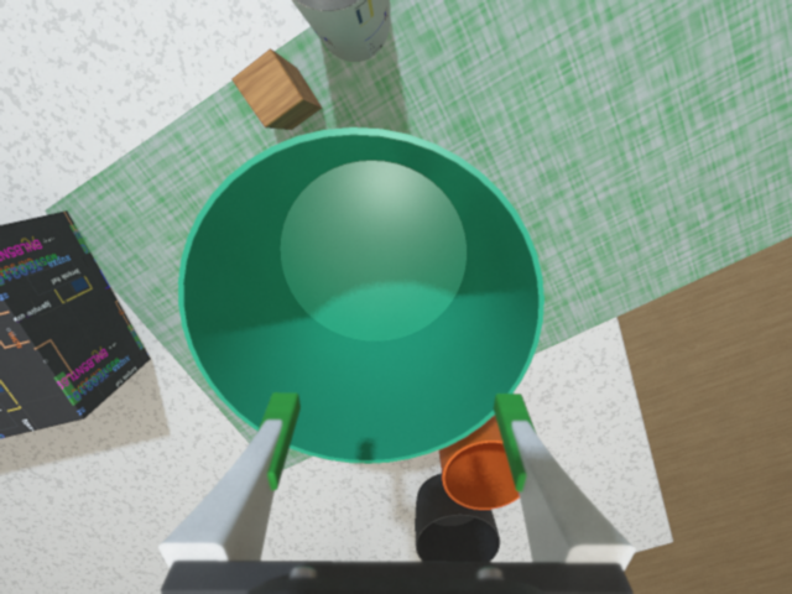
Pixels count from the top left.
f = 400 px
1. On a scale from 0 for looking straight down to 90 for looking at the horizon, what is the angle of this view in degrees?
22
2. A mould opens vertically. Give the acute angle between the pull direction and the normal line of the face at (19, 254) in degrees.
90
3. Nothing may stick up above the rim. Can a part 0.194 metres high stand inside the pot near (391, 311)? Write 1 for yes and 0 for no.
0
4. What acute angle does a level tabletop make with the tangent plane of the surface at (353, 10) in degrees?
89
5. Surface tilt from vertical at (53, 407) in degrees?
90
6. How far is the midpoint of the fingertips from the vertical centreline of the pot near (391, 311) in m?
0.025
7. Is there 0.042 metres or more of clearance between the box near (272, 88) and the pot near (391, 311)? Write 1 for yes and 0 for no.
0
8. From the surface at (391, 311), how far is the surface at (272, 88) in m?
0.198
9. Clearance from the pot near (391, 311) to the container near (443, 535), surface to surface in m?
0.158
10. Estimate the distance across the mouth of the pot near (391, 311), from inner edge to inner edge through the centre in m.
0.196
